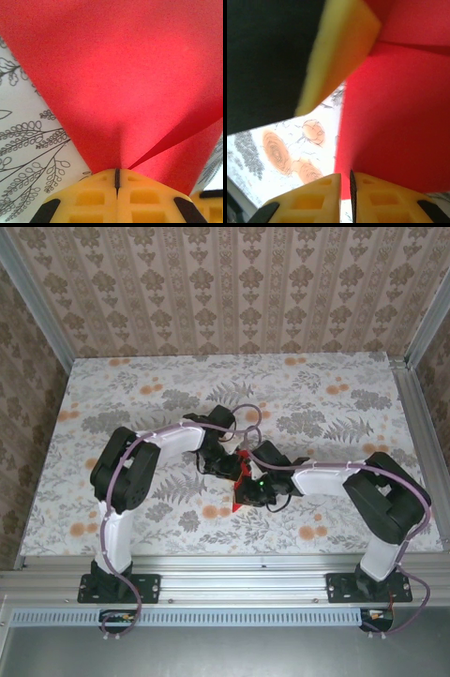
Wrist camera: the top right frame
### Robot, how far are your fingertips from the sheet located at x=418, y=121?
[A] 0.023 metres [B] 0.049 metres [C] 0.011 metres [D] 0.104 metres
B

